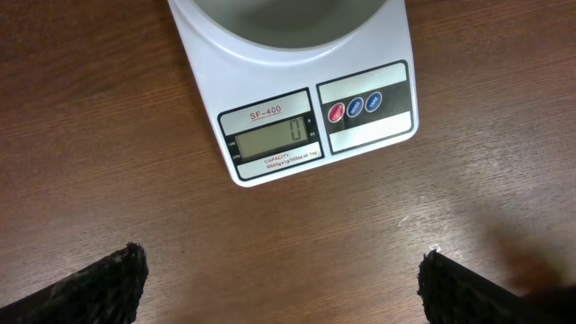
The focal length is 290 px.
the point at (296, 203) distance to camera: 25 centimetres
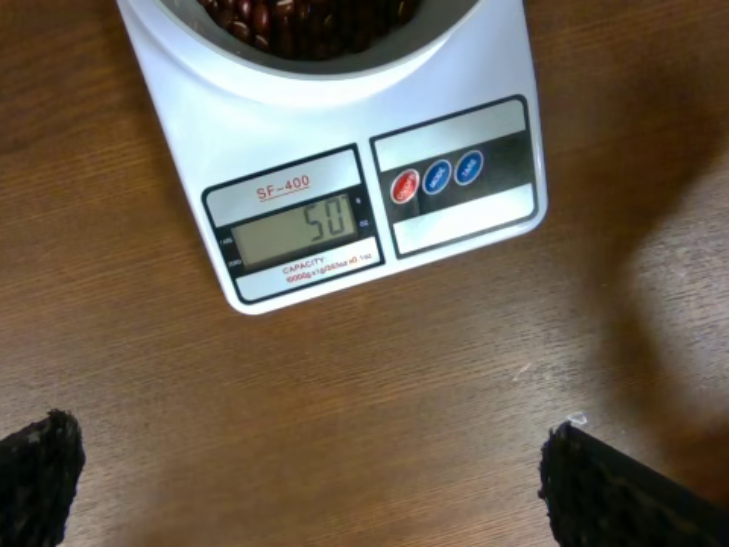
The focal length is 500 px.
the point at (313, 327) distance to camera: 25 centimetres
